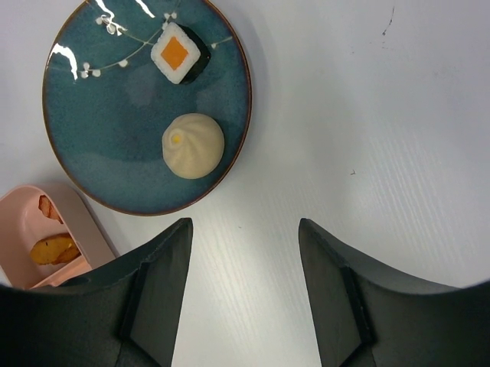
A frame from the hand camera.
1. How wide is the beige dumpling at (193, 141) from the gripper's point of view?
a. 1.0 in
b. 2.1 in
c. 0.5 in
b. 2.1 in
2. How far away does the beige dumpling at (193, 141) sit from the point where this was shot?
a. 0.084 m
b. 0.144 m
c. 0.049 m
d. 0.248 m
d. 0.248 m
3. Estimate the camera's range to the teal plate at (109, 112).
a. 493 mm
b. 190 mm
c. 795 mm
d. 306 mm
d. 306 mm
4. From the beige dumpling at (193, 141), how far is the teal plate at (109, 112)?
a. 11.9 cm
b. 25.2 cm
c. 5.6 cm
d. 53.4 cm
a. 11.9 cm
